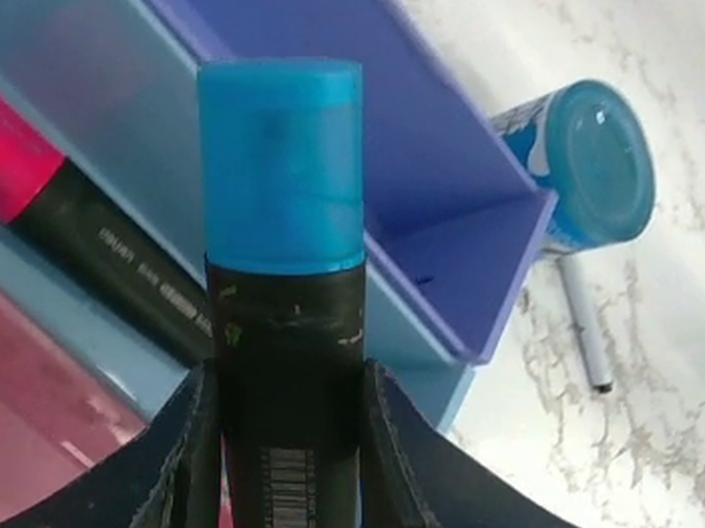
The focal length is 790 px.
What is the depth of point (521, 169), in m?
0.265
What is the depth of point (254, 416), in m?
0.140
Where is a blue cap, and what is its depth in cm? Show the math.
Position in the image: (278, 119)
Opposite edges: (278, 60), (284, 275)
Size in pixels = √((284 − 278)² + (275 − 60)²) = 215 px
Actual size ≈ 3.4 cm
Distance = focal length × actual size ÷ size in pixels = 790 × 3.4 ÷ 215 = 12.5 cm
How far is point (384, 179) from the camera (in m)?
0.294
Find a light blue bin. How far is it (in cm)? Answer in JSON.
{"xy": [19, 9], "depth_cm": 20.4}
